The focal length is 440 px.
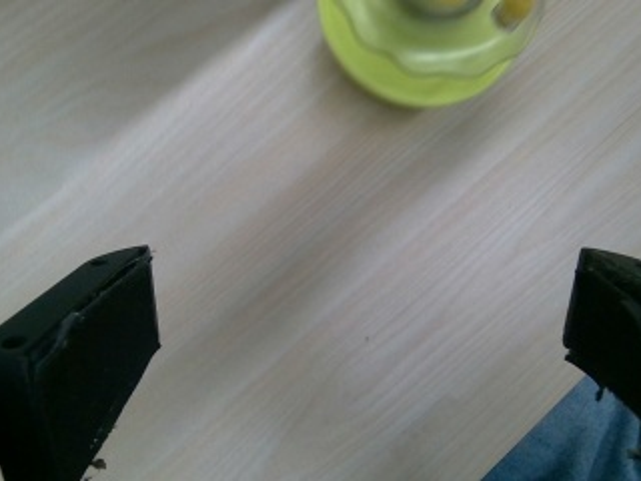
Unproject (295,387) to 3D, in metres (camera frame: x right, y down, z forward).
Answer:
(-0.011, 0.067, 0.199)

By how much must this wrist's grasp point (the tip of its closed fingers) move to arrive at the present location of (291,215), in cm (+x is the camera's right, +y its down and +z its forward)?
(-2.3, -1.9, 9.1)

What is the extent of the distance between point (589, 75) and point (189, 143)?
20.4 cm

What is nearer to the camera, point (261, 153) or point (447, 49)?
point (447, 49)

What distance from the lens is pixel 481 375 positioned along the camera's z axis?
20.7 cm

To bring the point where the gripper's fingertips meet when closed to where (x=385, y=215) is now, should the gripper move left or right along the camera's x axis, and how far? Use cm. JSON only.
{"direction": "right", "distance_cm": 2.1}

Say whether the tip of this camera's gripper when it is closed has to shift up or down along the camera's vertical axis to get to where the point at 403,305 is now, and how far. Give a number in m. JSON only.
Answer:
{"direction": "down", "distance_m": 0.023}

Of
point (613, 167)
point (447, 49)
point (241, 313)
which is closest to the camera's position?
point (447, 49)

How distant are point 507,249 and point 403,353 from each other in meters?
0.07

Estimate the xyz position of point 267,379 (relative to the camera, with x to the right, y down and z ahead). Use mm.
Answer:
(-24, 63, 198)

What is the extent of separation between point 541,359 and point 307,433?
118 mm

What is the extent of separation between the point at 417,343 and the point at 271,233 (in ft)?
0.28

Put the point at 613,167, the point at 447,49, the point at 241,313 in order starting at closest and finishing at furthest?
the point at 447,49
the point at 241,313
the point at 613,167

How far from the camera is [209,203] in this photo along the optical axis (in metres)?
0.20

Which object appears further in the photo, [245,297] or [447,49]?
[245,297]

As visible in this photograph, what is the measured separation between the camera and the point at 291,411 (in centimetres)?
19.8

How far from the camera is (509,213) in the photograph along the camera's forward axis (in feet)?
0.70

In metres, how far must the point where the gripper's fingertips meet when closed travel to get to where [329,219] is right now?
0.09

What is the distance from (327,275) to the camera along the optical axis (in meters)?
0.20

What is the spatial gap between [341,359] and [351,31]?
142 mm

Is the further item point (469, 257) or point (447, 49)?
point (469, 257)

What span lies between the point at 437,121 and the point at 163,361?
6.76 inches

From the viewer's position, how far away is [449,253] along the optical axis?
210 millimetres

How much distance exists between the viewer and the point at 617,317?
0.08 metres

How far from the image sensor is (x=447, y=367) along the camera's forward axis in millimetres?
206

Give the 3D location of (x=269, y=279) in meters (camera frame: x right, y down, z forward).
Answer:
(-0.024, 0.018, 0.201)

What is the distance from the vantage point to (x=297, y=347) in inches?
7.87
